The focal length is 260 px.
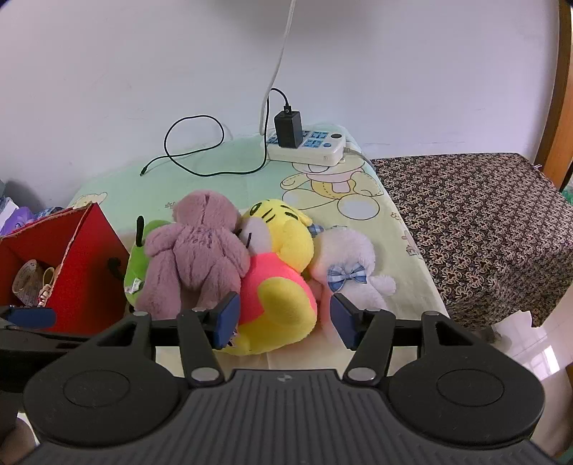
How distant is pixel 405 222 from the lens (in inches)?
21.54

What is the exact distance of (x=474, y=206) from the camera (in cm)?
55.1

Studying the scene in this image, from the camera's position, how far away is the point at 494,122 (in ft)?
2.09

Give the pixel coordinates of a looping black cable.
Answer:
(193, 143)

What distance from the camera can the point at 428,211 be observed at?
0.56 metres

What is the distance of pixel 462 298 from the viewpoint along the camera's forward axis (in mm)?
398

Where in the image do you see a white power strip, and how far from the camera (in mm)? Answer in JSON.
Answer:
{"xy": [308, 147], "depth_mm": 498}

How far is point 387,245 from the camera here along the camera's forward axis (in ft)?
1.14

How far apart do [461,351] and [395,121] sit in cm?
72.3

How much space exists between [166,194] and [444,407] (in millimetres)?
565

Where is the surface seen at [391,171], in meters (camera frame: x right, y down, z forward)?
(0.291, -0.166, 0.684)

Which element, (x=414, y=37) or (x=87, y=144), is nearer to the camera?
(x=414, y=37)

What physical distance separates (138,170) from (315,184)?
0.47m

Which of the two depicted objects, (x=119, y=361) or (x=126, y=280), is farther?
(x=126, y=280)

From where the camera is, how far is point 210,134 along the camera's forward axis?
0.63m

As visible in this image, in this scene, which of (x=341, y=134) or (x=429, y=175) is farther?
(x=429, y=175)

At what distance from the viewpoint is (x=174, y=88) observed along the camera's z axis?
53.3 centimetres

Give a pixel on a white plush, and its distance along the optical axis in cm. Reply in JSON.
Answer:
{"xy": [344, 258], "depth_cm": 26.2}

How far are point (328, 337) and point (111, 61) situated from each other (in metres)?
0.73

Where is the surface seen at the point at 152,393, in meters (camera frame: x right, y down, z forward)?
(-0.029, 0.036, 0.045)
